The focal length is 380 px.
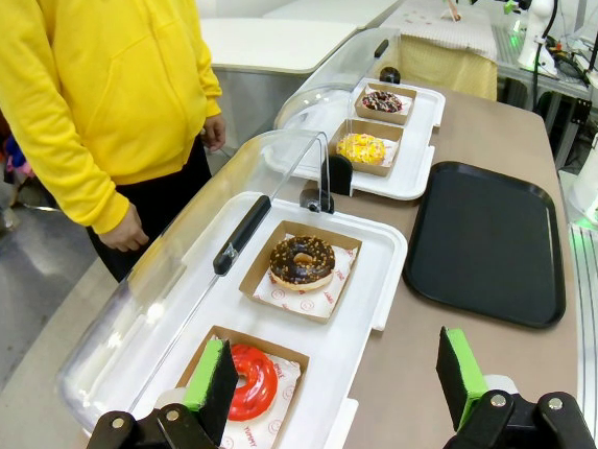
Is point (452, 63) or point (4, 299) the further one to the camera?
point (4, 299)

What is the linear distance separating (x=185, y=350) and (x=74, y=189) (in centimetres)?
30.8

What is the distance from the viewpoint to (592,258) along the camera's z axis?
677 mm

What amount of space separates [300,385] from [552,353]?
0.35 meters

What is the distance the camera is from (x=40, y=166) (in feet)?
1.59

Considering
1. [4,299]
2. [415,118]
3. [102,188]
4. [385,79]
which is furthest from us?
[4,299]

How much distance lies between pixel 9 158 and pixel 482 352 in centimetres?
243.0

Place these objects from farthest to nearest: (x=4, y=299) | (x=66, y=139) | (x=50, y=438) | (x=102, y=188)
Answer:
1. (x=4, y=299)
2. (x=50, y=438)
3. (x=102, y=188)
4. (x=66, y=139)

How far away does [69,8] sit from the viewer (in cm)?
42.6

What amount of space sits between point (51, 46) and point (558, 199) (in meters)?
0.96

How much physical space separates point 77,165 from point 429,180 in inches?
24.17

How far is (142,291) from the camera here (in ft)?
1.59

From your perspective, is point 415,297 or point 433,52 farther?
point 433,52

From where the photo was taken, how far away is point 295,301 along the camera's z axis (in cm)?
50.5

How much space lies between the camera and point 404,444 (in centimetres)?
36.3

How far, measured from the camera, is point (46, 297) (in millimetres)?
1594

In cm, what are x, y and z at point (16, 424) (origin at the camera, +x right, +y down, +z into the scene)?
(-120.2, 83.7, 110.9)

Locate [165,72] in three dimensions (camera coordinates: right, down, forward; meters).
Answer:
(-0.240, -0.273, 0.614)

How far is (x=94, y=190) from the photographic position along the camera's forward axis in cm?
54.6

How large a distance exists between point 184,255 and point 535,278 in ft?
1.80

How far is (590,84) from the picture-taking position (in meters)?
1.11

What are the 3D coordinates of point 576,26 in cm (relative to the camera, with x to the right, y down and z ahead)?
(166.5, -120.4, 160.8)

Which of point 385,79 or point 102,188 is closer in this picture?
point 102,188
